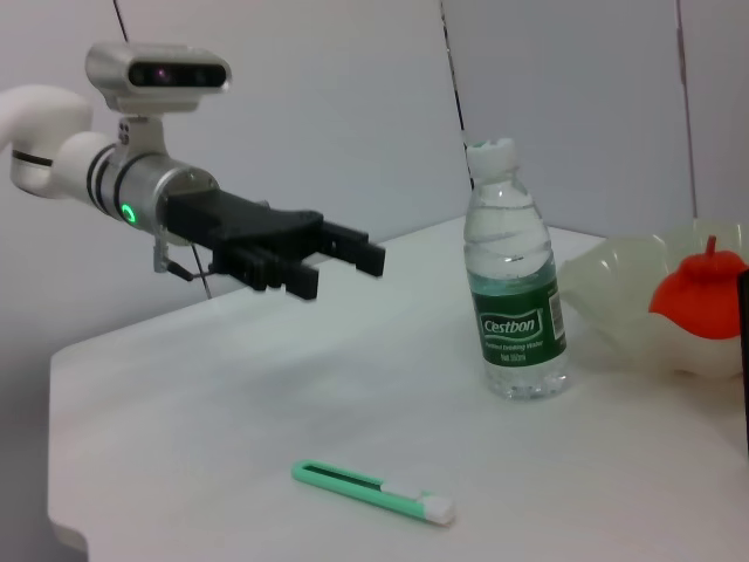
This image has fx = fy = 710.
* **line length the art knife at x=372, y=493 to the bottle at x=515, y=294:** 15.8 cm
* **depth reading for the art knife at x=372, y=493:** 41.6 cm
* **camera depth of the bottle at x=515, y=294:** 46.9 cm
* **the bottle at x=515, y=294 width, estimated:** 5.8 cm
* **the bottle at x=515, y=294 actual length:** 17.7 cm
